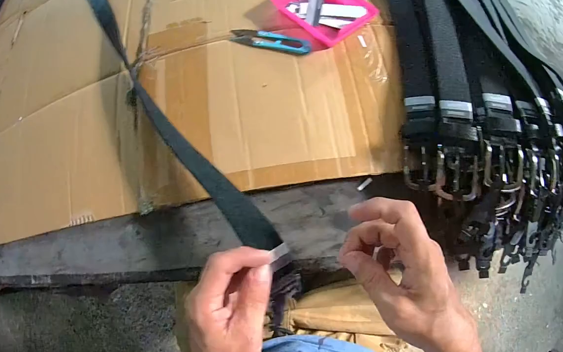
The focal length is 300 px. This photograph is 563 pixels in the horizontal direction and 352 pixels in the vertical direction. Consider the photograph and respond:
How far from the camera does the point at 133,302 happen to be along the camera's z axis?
1065 millimetres

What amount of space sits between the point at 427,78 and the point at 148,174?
1.126ft

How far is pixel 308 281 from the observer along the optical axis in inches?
18.97

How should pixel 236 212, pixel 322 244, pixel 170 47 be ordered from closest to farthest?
pixel 236 212 → pixel 322 244 → pixel 170 47

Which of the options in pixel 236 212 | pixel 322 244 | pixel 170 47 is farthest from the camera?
pixel 170 47

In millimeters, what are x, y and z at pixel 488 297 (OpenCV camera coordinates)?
(881, 465, 979)

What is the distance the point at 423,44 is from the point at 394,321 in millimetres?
312

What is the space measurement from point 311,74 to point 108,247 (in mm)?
324

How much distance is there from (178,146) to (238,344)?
202 millimetres

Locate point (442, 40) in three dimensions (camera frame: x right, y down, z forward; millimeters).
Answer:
(192, -174, 306)

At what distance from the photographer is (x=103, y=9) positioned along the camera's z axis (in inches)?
15.05

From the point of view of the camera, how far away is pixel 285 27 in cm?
34.9

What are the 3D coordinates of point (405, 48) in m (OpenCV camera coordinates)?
(0.151, -0.164, 0.333)

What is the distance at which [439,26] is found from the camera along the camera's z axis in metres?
0.310

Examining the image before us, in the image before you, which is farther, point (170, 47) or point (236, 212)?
point (170, 47)

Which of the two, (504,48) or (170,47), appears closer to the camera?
(504,48)

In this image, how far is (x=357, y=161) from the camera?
1.045 ft

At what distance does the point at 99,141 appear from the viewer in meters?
0.347

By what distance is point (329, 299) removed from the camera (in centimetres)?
47.4

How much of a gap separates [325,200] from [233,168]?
10.5 centimetres

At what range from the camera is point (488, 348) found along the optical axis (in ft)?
3.099

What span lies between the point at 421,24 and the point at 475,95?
120 millimetres
